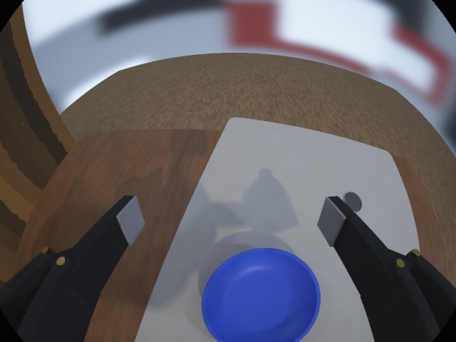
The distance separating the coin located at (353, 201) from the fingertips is 15 centimeters.
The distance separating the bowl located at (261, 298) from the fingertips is 8 centimeters.
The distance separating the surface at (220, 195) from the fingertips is 8 centimeters.
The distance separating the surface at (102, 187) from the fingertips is 19 centimeters.
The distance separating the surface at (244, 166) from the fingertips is 10 centimeters.
